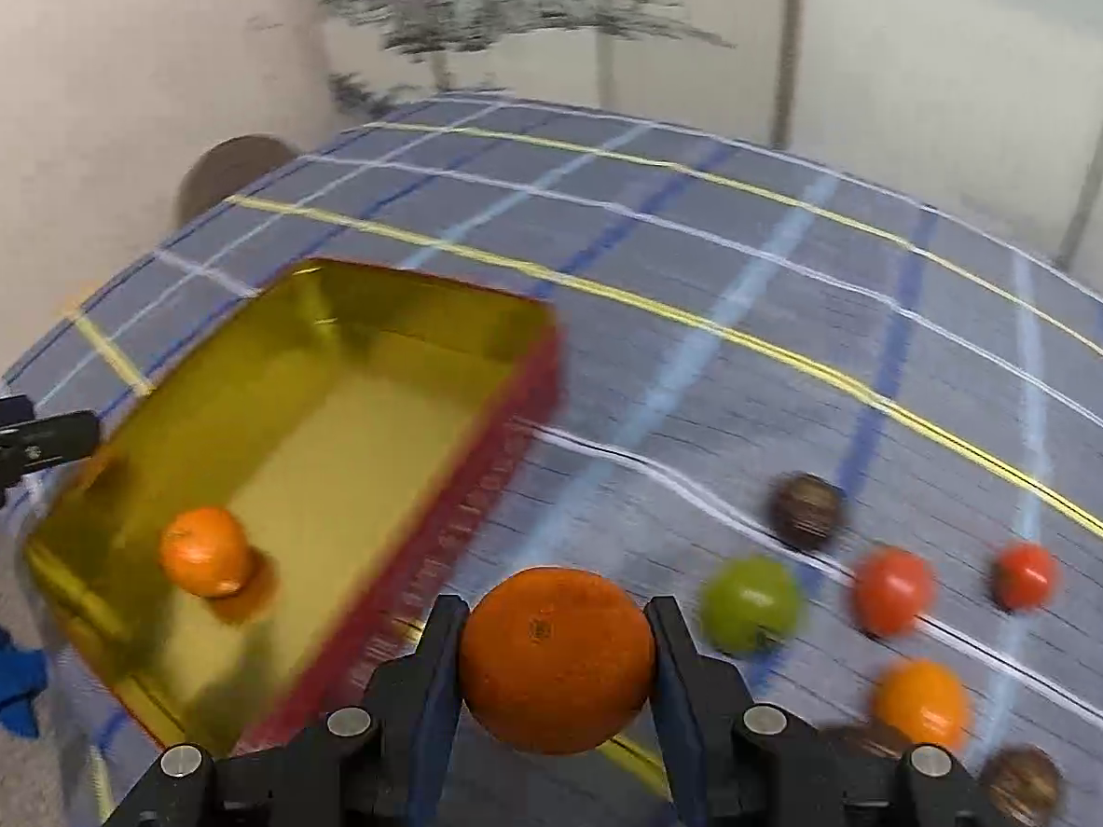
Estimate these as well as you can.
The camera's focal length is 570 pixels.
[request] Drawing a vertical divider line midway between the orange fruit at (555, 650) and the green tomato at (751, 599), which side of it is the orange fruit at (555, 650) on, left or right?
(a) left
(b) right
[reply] a
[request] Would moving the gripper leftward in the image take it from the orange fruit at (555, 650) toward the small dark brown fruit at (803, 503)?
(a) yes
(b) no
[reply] b
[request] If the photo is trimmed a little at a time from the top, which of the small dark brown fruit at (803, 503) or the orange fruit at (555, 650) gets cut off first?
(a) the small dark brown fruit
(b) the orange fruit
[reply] a
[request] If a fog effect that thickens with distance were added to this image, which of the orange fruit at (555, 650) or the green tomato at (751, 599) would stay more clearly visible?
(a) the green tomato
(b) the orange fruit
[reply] b
